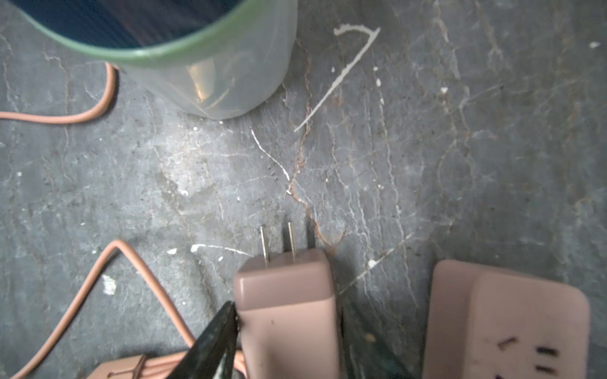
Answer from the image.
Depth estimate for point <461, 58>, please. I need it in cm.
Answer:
The camera is 11.0 centimeters from point <461, 58>.
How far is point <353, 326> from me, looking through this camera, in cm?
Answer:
Looks like 7.9 centimeters.
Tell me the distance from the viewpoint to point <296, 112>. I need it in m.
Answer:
0.113 meters from the camera.
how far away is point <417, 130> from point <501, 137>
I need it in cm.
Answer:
The distance is about 4.2 centimeters.
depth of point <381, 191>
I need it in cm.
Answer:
Estimated at 11.0 centimeters.
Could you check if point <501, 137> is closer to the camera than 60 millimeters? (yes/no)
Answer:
no
